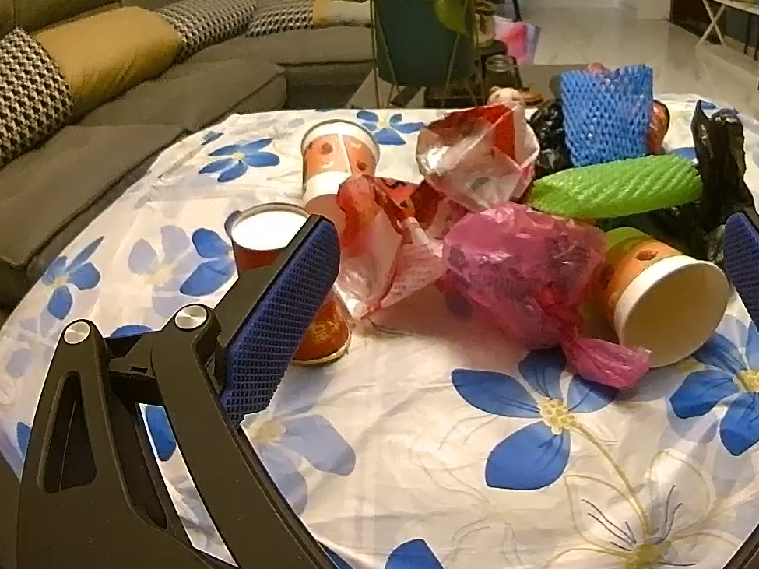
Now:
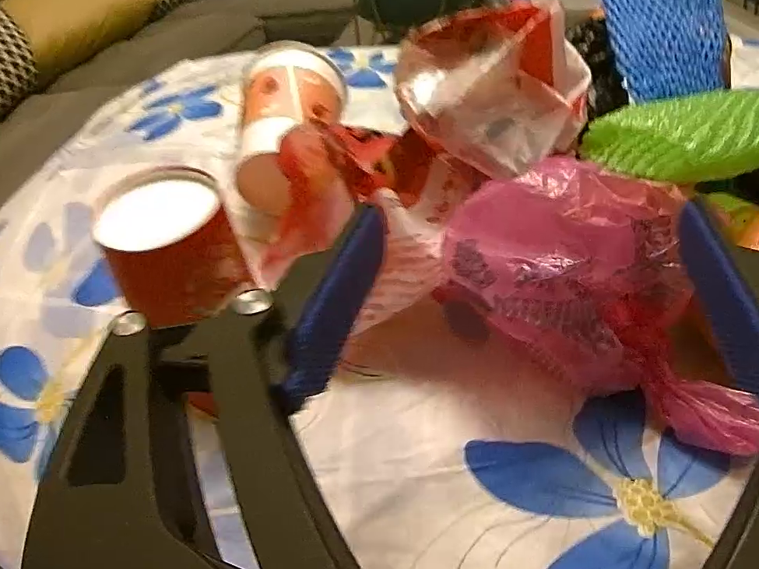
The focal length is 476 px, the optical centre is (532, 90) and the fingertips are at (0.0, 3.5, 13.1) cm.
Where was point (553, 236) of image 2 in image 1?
[499, 244]
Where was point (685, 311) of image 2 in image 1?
[581, 294]
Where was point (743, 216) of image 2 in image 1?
[633, 241]
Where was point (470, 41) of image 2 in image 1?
[463, 127]
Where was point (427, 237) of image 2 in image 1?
[434, 246]
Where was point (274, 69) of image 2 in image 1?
[328, 136]
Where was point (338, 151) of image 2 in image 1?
[382, 195]
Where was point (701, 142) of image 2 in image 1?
[589, 195]
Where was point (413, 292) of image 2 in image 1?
[425, 278]
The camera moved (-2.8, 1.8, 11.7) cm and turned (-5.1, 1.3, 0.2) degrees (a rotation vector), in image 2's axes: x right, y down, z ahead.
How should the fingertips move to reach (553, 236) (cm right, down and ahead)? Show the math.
Match in image 1: (499, 244)
Lens distortion: small
With the camera's turn undone = (499, 244) rotated by (5.1, -1.3, -0.2) degrees = (490, 199)
Parallax in x = 490 - 553 = -63 px
Pixels from centre = 490 - 532 = -42 px
Depth = (focal length × move right - pixels from centre × move ahead) / parallax = (476 × (-2.8) - (-42) × 11.7) / (-63) = (-1332.8 - (-491.4)) / (-63) = -841.4 / (-63) = 13.4 cm
Right of the camera = (x - centre x) × depth / focal length = (553 - 532) × 13.4 / 476 = 0.6 cm
Down from the camera = (y - centre y) × depth / focal length = (236 - 90) × 13.4 / 476 = 4.1 cm
Offset = (right, down, depth) - fingertips = (0.6, 4.1, 13.4) - (0.0, 3.5, 13.1) = (0.6, 0.6, 0.3) cm
Between the fingers? yes
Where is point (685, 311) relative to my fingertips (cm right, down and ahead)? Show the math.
Match in image 1: (581, 294)
Lens distortion: too large to triangulate
Estimated depth ≈ 15.3 cm
Right of the camera ≈ 5.5 cm
Down from the camera ≈ 8.1 cm
Offset = (right, down, depth) - fingertips = (5.5, 8.1, 15.3) - (0.0, 3.5, 13.1) = (5.5, 4.6, 2.2) cm
Between the fingers? no
